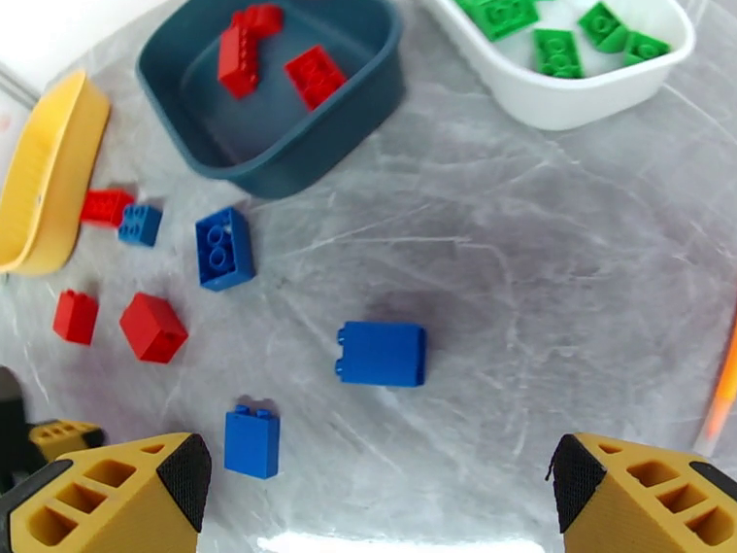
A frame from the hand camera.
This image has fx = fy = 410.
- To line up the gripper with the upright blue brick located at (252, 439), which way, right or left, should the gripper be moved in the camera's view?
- Left.
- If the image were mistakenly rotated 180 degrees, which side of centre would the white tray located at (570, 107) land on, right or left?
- Left.
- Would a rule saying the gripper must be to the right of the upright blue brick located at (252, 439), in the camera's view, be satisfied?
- Yes.
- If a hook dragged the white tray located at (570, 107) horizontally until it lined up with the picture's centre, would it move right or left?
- Left.
